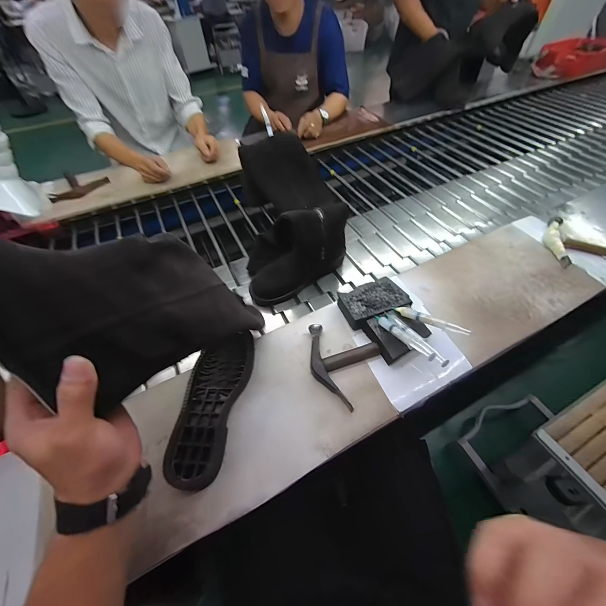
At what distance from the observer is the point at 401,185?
988mm

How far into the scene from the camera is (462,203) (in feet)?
2.986

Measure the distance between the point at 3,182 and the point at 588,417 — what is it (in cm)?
156.3

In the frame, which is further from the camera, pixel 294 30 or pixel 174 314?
pixel 294 30

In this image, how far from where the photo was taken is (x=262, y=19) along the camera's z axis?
111.6cm

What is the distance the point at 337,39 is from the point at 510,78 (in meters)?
1.196

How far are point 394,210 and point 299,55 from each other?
2.827ft

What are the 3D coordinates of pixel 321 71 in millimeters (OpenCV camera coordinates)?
(78, -1002, 1201)

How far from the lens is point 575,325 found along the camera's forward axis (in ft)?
4.077

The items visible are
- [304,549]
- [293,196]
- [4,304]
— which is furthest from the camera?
[293,196]

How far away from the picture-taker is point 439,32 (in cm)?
126.0

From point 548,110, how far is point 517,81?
338mm

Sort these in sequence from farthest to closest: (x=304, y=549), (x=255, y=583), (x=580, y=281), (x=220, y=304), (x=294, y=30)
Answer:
(x=294, y=30), (x=580, y=281), (x=304, y=549), (x=255, y=583), (x=220, y=304)

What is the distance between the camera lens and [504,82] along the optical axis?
5.292 ft

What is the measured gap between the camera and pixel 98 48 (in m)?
0.913

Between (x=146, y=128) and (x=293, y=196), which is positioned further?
(x=146, y=128)

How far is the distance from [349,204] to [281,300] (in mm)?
459

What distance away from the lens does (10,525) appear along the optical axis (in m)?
0.400

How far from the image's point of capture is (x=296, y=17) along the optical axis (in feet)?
3.507

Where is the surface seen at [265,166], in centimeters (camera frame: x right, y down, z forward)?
(-11.1, -40.2, 81.5)

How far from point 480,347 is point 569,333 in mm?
1129

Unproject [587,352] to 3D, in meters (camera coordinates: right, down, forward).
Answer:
(1.291, 0.226, 1.262)

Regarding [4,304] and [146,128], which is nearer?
[4,304]
